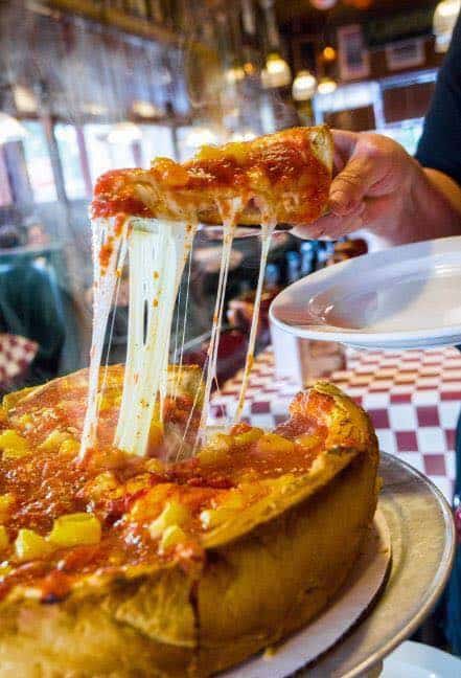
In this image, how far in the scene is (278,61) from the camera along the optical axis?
1.71m

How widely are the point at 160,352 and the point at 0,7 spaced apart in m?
6.61

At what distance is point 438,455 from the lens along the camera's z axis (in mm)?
2246

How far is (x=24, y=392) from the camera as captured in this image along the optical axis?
4.16 feet

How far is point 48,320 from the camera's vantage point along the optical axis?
5.86 meters

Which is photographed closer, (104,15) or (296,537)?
(296,537)

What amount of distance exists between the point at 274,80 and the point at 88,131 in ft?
20.6

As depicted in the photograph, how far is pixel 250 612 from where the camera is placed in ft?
2.25

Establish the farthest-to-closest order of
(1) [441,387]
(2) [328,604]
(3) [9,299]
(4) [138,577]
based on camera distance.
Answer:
(3) [9,299] → (1) [441,387] → (2) [328,604] → (4) [138,577]

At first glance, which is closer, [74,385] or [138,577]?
[138,577]

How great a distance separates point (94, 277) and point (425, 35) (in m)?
9.41

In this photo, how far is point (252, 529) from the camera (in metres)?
0.67

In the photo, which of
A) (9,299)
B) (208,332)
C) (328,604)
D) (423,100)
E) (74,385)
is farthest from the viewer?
(9,299)

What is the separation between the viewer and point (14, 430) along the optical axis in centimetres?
112

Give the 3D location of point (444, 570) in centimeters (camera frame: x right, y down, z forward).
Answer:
(25, 27, 80)

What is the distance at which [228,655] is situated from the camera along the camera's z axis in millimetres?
691

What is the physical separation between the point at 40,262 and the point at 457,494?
5.82m

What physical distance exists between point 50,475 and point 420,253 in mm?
866

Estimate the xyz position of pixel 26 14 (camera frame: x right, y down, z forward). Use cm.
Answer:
(-196, -312, 655)

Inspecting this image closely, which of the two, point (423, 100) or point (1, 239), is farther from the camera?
point (1, 239)

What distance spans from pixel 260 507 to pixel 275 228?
1.90 feet

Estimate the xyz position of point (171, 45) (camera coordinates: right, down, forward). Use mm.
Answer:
(-675, -3381, 7855)

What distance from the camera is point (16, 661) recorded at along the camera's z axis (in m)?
0.65
